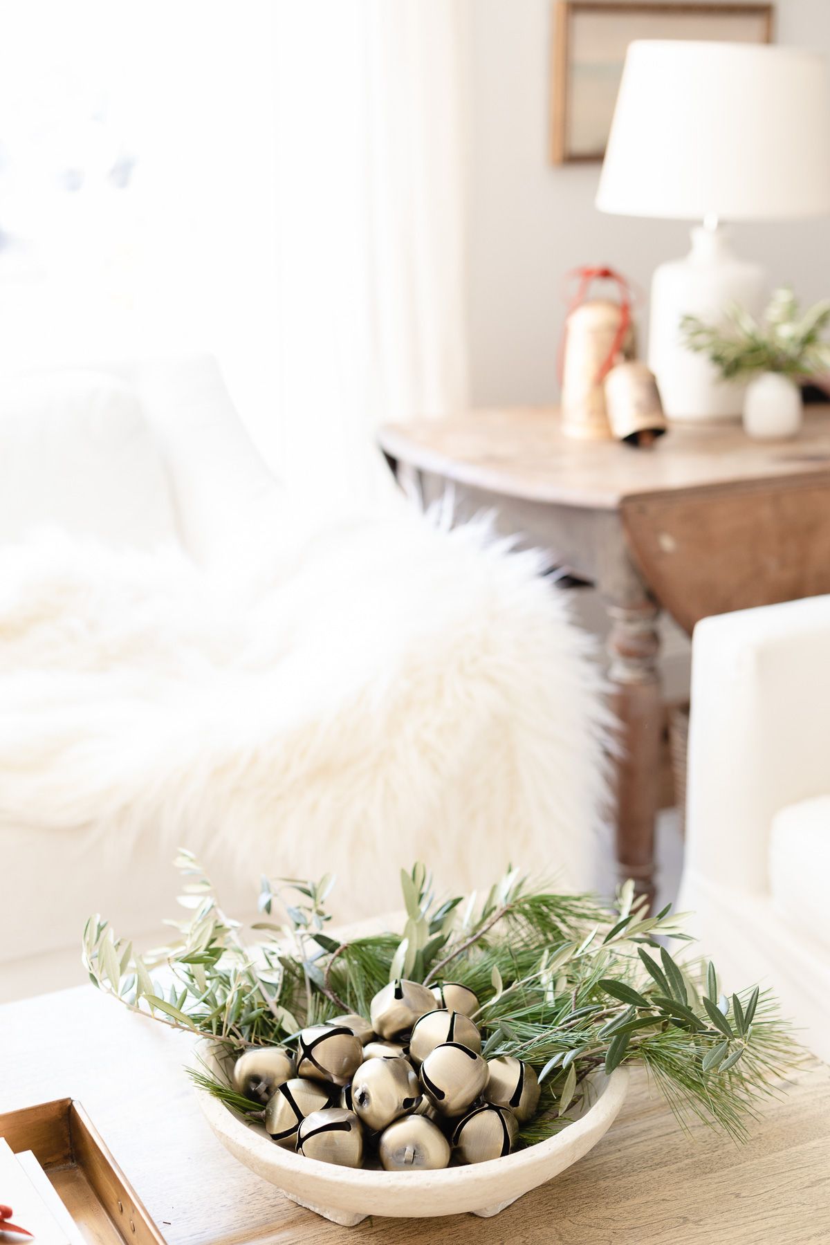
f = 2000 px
Question: Give your best guess for how wide the red ribbon @ <580, 299> is. Measure in m.
Answer: Approximately 0.09 meters

Question: will need to grip the brass bell with red ribbon @ <593, 353>, how wide is it
Measure in m.
Answer: Approximately 0.10 meters

Question: How long is it, the brass bell with red ribbon @ <593, 353>? Measure in m.
Answer: Approximately 0.24 meters

Question: Could you check which is nearer to the camera, the red ribbon @ <580, 299> or the pile of jingle bells?
Answer: The pile of jingle bells

Question: what is distance of the white ceramic bowl to the camera
Measure in m.
Answer: Approximately 1.36 meters

Question: Could you estimate how far the brass bell with red ribbon @ <593, 353> is from the camera? Measure in m.
Answer: Approximately 2.73 meters

